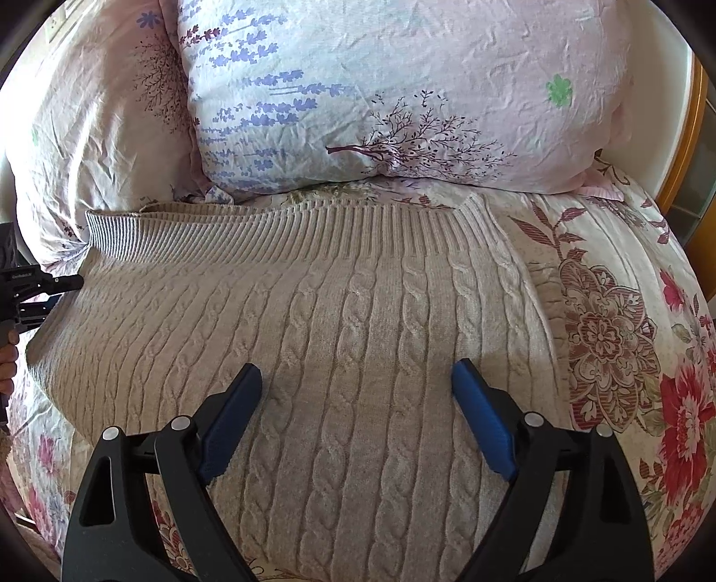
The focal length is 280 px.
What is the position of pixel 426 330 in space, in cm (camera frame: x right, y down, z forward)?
(3.2, 1.8, 12.6)

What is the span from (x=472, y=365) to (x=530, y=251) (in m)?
0.120

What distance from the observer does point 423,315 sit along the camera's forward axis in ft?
0.428

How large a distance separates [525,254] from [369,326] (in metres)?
0.129

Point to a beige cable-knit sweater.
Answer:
(340, 323)

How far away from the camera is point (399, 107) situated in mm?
148

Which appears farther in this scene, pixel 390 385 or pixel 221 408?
pixel 390 385

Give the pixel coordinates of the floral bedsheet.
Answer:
[627,314]

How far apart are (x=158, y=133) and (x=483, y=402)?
30.3cm

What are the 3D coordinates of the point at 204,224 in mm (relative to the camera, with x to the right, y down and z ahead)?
(-133, -58, 210)

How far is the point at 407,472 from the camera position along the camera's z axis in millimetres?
88

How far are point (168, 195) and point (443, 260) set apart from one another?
0.258 metres

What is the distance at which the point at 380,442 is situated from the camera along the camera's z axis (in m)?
0.097

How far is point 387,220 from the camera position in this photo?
188mm

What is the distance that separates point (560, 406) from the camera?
9.4 cm

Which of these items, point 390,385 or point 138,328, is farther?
point 138,328

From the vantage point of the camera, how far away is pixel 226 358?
124mm

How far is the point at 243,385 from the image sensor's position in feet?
0.310

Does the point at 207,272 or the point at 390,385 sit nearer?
the point at 390,385
